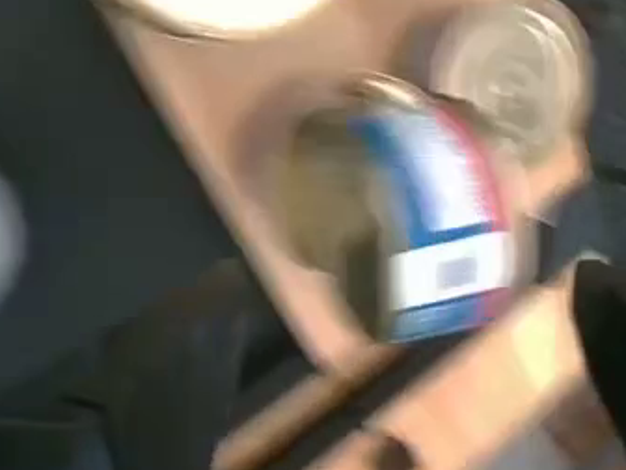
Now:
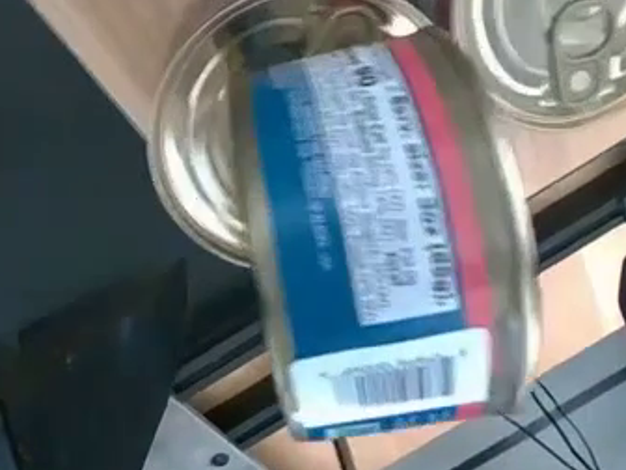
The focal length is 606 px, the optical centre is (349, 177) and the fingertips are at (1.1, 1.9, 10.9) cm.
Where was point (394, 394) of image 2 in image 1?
[455, 279]
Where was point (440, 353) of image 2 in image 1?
[480, 249]
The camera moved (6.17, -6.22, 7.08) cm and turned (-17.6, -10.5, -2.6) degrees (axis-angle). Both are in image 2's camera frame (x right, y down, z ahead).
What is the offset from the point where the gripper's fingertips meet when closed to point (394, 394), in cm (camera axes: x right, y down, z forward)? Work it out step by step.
Match in image 1: (455, 279)
Lens distortion: small
Corrected for the turn = (455, 279) rotated by (17.6, 10.5, 2.6) degrees = (574, 99)
Disparity in y = 99 - 394 = -295 px
Pixels from centre = 99 - 177 = -78 px
Depth = (focal length * move down - pixels from centre * move ahead) / disparity = (606 * (-6.22) - (-78) * 7.08) / (-295) = (-3769.32 - (-552.24)) / (-295) = -3217.08 / (-295) = 10.9 cm
Right of the camera = (x - centre x) * depth / focal length = (394 - 349) * 10.9 / 606 = 0.8 cm
Down from the camera = (y - centre y) * depth / focal length = (394 - 177) * 10.9 / 606 = 3.9 cm
From the fingertips = (right, down, depth) - fingertips = (0.8, 3.9, 10.9) - (1.1, 1.9, 10.9) = (-0.3, 2.0, 0.0) cm
Between the fingers? no
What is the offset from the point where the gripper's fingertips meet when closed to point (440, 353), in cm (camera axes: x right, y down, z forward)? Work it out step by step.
Match in image 1: (480, 249)
Lens distortion: small
Corrected for the turn = (480, 249) rotated by (17.6, 10.5, 2.6) degrees = (606, 68)
Disparity in y = 68 - 353 = -285 px
Pixels from centre = 68 - 177 = -109 px
Depth = (focal length * move down - pixels from centre * move ahead) / disparity = (606 * (-6.22) - (-109) * 7.08) / (-285) = (-3769.32 - (-771.72)) / (-285) = -2997.6 / (-285) = 10.5 cm
Right of the camera = (x - centre x) * depth / focal length = (440 - 349) * 10.5 / 606 = 1.6 cm
Down from the camera = (y - centre y) * depth / focal length = (353 - 177) * 10.5 / 606 = 3.0 cm
From the fingertips = (right, down, depth) - fingertips = (1.6, 3.0, 10.5) - (1.1, 1.9, 10.9) = (0.5, 1.1, -0.4) cm
Between the fingers? yes
